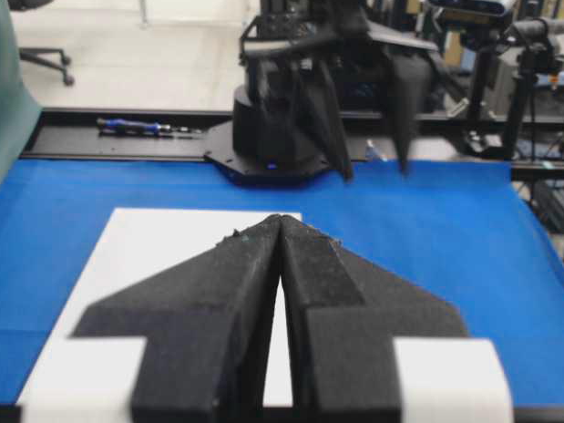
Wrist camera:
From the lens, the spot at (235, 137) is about 80.7 cm away.
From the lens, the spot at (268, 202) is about 72.3 cm away.
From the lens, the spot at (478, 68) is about 91.6 cm away.
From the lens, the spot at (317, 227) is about 68.0 cm away.
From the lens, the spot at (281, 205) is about 72.0 cm away.
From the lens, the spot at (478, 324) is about 10.9 cm away.
